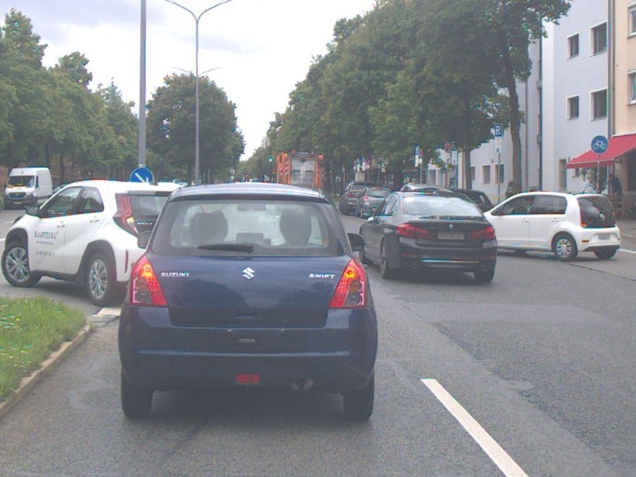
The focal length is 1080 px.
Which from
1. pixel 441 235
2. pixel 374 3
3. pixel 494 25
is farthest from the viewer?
pixel 374 3

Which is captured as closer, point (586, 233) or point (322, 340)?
point (322, 340)

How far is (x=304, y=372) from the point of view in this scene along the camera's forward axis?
6724 millimetres

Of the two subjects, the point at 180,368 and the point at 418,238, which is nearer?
the point at 180,368

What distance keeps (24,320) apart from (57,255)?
16.0ft

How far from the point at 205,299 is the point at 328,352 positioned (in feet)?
2.71

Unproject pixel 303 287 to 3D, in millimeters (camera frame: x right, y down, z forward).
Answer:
(-87, 288, 6728)

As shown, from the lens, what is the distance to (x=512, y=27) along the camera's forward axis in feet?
107

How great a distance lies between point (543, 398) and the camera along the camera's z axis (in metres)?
7.95

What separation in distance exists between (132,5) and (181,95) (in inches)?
2022

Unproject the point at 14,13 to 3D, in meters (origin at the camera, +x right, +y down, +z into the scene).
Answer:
(-22.00, -15.55, 77.12)

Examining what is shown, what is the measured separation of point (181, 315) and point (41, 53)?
2938 inches

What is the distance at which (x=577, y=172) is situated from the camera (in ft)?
177

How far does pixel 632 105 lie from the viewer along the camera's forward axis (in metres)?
46.1

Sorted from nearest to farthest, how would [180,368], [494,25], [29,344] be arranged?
[180,368]
[29,344]
[494,25]

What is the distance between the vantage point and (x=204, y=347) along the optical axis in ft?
21.8

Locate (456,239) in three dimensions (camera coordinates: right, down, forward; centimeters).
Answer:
(214, 1, 1688)

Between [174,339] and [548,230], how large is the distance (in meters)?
18.6

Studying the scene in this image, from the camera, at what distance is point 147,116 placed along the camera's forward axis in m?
77.4

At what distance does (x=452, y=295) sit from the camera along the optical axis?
622 inches

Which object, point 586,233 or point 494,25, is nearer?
point 586,233

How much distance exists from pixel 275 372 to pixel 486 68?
1165 inches

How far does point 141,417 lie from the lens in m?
6.66
